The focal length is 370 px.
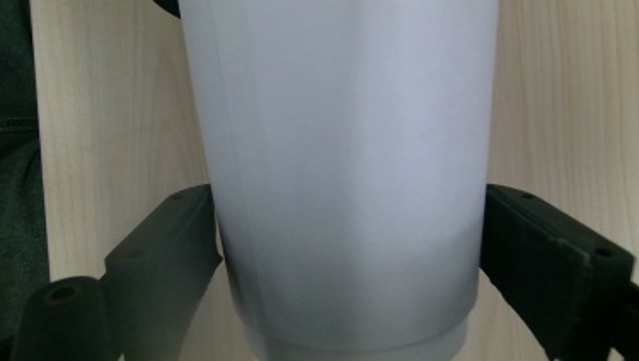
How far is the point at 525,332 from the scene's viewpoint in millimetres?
232

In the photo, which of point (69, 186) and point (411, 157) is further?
point (69, 186)

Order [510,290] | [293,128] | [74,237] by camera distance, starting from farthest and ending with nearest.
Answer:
[74,237] > [510,290] > [293,128]

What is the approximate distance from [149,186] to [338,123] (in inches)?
7.13

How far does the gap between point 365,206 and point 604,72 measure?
257 millimetres

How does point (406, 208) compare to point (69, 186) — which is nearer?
point (406, 208)

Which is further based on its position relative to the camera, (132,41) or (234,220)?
(132,41)

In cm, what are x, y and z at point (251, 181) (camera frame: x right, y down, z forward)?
(-1.3, 0.0, 6.8)

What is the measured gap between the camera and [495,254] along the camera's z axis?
8.8 cm

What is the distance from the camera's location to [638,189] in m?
0.24

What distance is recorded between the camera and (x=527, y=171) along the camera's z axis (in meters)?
0.23

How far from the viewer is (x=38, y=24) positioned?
20.5 cm

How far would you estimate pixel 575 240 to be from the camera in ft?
0.23

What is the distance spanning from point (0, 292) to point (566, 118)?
0.40 meters

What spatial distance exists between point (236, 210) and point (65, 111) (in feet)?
0.62

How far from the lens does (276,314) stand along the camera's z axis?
7.6cm

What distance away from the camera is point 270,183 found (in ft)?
0.22

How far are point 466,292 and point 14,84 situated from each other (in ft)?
1.11

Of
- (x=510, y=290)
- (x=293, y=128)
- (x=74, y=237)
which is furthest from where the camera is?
(x=74, y=237)

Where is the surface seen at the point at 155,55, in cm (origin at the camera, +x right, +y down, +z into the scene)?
(-9.4, -7.2, 21.1)

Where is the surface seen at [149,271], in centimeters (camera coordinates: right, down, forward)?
(-3.0, 1.6, 6.3)

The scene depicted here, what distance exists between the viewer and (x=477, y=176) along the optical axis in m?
0.07
